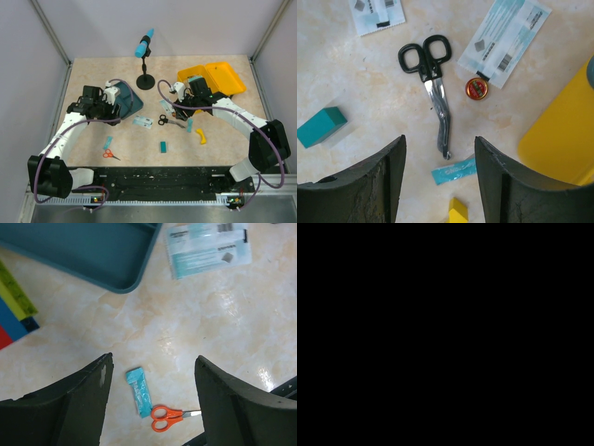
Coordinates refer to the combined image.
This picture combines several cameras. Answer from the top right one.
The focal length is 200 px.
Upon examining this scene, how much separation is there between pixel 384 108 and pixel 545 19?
0.213m

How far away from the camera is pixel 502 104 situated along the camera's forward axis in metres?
0.237

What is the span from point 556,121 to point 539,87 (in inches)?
2.25

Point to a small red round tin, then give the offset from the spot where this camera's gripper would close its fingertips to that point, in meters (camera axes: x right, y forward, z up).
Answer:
(476, 88), offset (0.040, 0.081, 0.048)

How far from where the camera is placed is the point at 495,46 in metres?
0.228

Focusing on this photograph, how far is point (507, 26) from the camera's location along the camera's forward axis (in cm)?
22.5

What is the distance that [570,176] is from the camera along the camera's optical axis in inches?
5.20

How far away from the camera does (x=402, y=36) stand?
0.773 feet

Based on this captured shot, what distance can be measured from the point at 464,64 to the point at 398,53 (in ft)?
0.262

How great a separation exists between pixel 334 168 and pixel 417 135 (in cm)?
12.2

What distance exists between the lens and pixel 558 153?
0.516 ft

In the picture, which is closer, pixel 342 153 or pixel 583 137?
pixel 583 137

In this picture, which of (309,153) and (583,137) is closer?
(583,137)

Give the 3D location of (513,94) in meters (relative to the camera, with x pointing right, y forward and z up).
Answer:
(0.080, 0.235, 0.020)

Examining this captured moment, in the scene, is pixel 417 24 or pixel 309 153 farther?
pixel 309 153

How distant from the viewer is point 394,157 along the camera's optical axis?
4.32 inches

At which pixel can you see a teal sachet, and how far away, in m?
(453, 171), 0.246 m

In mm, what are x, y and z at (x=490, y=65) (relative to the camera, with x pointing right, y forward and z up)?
(51, 231, 53)

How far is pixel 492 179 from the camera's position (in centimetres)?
9.6
